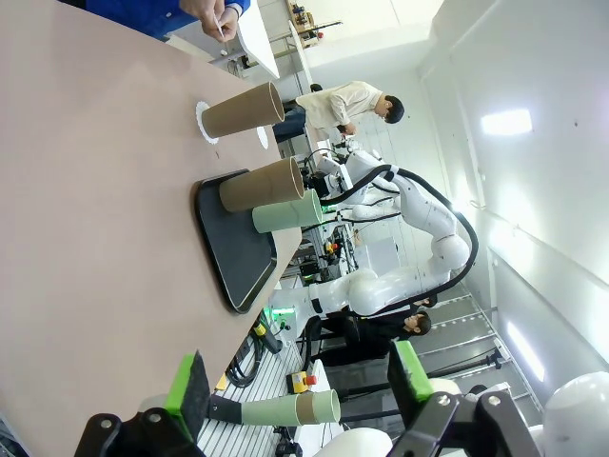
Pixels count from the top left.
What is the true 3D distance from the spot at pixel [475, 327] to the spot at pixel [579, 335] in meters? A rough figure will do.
2.1
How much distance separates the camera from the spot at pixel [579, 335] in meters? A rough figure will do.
2.2
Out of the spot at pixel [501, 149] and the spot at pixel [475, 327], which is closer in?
spot at pixel [501, 149]
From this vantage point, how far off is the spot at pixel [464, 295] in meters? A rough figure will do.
5.1
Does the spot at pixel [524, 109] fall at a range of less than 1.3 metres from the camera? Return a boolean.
False
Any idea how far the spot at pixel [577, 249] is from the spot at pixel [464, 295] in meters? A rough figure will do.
3.0
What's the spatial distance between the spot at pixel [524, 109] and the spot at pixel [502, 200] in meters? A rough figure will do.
1.2
